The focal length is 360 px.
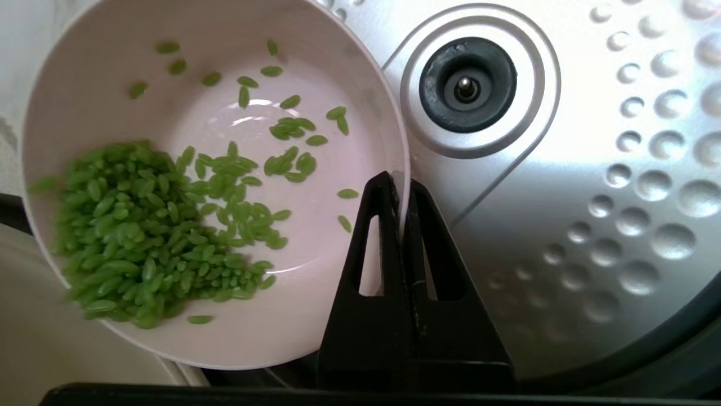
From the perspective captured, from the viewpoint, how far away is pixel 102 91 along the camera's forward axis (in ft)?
0.487

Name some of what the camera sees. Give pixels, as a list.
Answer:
- dimpled silver underside (591, 169)

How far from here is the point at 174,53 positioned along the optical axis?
149mm

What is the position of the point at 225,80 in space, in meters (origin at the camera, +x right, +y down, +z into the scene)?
(-0.062, -0.056, 0.164)

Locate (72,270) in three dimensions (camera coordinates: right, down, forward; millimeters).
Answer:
(-117, 27, 145)

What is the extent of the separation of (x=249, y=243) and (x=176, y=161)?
0.053 meters

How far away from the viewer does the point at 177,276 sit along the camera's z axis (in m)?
0.162

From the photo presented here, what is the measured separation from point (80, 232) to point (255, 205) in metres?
0.072

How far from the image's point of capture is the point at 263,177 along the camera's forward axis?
0.580 feet

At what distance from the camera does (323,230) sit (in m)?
0.174

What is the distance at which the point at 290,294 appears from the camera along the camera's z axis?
0.561 ft

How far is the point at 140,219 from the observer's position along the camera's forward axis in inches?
6.33

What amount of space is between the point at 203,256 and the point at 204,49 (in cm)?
9.1

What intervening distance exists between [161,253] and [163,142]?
0.053 meters

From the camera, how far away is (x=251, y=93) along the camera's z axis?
167 millimetres
